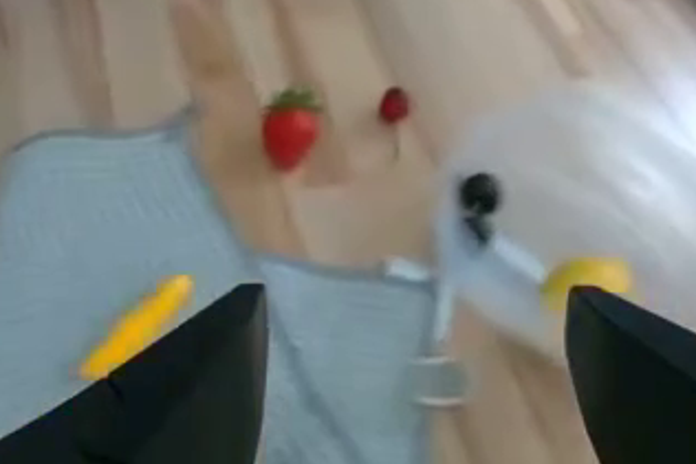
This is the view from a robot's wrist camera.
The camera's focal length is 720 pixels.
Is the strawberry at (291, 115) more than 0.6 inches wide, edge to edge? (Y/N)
Y
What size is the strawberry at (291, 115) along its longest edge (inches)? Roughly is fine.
2
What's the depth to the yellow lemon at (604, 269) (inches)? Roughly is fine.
15
